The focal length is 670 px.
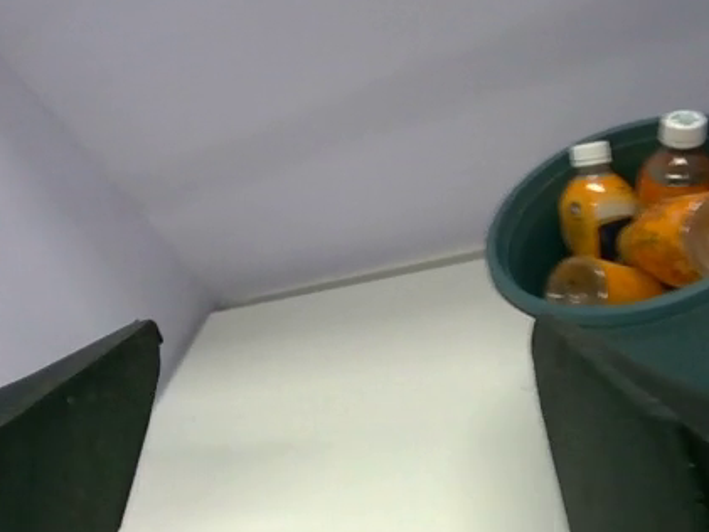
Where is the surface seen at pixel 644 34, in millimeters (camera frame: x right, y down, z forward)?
(317, -254, 711)

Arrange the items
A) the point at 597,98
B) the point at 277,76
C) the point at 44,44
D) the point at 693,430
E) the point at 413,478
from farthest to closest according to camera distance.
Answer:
the point at 44,44 > the point at 277,76 > the point at 597,98 > the point at 413,478 > the point at 693,430

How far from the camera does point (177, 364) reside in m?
1.14

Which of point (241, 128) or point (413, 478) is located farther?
point (241, 128)

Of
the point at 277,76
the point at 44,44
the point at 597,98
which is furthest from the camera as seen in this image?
the point at 44,44

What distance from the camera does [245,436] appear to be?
2.946 ft

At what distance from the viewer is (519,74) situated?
0.79 m

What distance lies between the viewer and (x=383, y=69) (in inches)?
32.88

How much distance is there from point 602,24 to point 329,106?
36.0 cm

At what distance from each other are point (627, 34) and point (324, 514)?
2.049 feet

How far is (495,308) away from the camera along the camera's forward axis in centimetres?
83.8

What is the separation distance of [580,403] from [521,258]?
40.7 centimetres

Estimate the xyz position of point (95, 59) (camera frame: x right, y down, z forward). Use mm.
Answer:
(-373, -297, 952)

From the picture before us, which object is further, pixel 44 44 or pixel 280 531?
pixel 44 44

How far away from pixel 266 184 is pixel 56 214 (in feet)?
1.05

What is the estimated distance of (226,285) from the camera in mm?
1245

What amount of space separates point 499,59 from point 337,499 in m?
0.54

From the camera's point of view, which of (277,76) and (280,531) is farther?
(277,76)

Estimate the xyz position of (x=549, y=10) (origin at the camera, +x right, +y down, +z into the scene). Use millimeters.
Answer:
(217, -283, 723)

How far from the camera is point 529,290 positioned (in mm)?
497

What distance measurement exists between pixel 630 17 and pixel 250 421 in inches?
27.01

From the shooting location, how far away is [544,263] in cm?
53.3

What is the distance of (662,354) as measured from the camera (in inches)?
16.54
